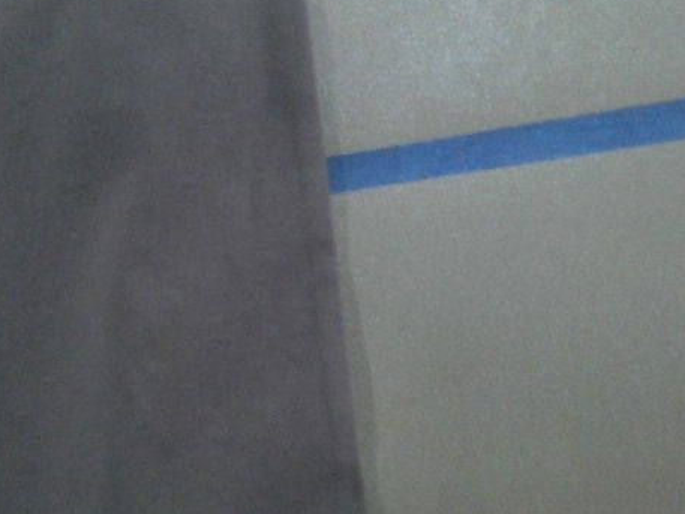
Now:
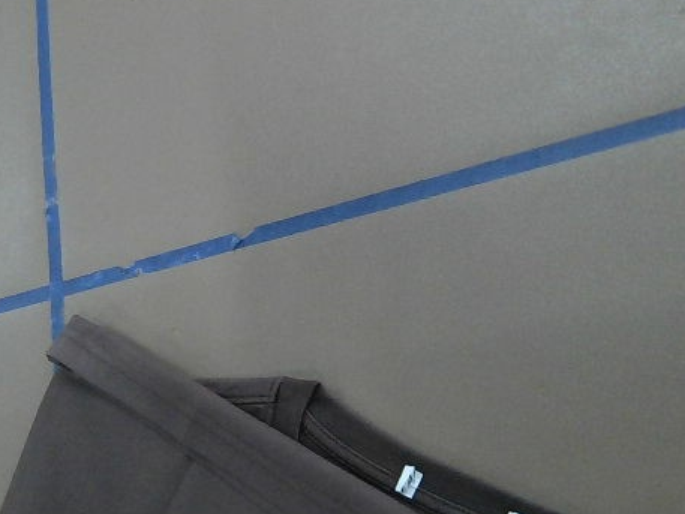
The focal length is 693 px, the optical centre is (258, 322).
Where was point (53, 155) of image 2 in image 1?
out of view
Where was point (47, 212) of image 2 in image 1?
out of view
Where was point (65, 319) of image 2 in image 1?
out of view
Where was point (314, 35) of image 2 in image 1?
out of view
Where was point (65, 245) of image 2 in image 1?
out of view
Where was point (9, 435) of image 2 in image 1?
out of view
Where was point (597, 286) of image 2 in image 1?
out of view
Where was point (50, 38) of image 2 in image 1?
out of view
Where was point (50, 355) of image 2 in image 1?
out of view
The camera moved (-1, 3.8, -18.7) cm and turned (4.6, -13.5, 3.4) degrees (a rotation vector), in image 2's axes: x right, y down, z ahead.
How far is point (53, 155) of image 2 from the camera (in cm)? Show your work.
Same point in image 1: out of view, so can't triangulate
Depth: about 45.8 cm
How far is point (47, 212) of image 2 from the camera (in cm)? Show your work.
Same point in image 1: out of view, so can't triangulate
Depth: about 45.1 cm
